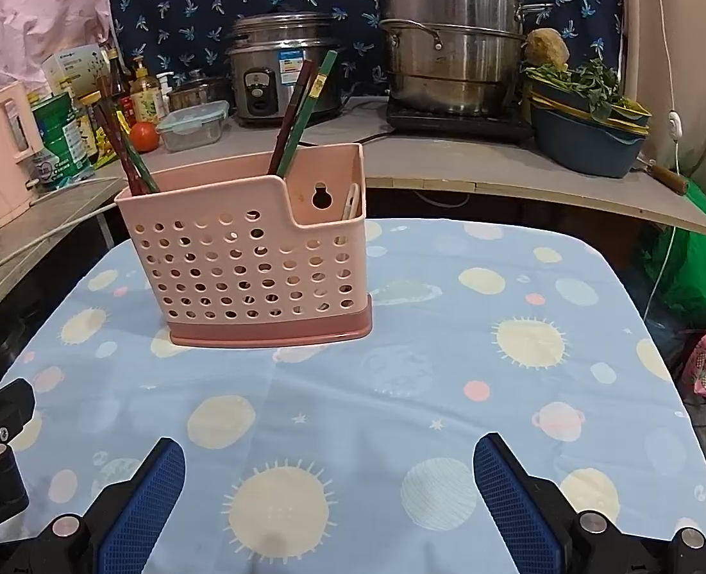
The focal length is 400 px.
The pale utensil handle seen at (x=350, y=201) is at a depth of 314 mm.
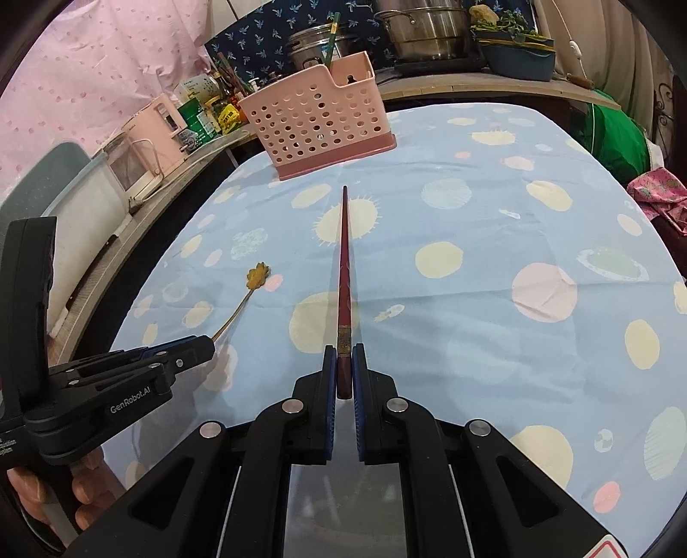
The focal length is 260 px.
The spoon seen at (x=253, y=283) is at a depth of 236 mm.
